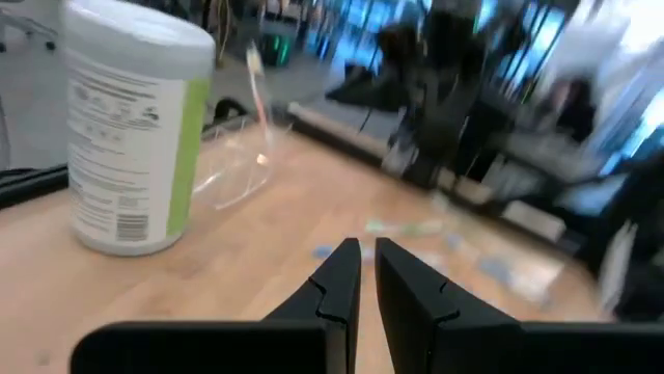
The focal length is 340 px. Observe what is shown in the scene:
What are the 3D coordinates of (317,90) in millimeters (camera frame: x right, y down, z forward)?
(-215, -1270, 4292)

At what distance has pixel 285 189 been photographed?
0.535 m

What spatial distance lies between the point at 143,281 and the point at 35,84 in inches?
111.69

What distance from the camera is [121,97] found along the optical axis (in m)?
0.249

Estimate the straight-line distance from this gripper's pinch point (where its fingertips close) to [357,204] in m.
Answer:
0.462

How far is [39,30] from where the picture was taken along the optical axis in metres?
2.992

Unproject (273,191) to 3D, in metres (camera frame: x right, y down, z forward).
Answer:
(-0.094, 0.002, 0.518)

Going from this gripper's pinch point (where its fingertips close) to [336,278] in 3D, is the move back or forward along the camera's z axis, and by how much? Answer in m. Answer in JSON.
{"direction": "back", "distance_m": 0.034}

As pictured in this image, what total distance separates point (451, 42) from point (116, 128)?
399 millimetres

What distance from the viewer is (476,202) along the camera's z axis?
0.688 meters

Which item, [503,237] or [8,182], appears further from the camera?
[503,237]

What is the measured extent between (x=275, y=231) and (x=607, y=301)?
1.861 feet

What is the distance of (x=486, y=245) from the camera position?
597 millimetres

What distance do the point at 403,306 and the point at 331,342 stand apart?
0.143 ft

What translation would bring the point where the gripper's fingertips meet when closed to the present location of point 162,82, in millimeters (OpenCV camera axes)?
(-141, -101, 145)

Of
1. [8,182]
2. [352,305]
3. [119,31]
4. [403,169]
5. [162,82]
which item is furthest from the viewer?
[403,169]

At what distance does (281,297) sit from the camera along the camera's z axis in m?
0.349

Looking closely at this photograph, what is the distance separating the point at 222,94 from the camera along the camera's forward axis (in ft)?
10.889

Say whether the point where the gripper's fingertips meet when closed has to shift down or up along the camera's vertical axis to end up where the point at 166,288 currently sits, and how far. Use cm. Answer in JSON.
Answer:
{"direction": "down", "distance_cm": 7.3}

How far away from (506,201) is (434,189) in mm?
142

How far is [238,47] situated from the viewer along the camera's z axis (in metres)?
4.642

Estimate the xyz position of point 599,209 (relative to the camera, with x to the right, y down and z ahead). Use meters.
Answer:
(0.510, 0.036, 0.640)

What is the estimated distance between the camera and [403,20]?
41.8cm

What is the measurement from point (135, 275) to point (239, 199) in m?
0.180

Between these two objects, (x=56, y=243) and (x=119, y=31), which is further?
(x=56, y=243)

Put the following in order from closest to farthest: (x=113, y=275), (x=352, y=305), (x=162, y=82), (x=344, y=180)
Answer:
(x=352, y=305)
(x=162, y=82)
(x=113, y=275)
(x=344, y=180)
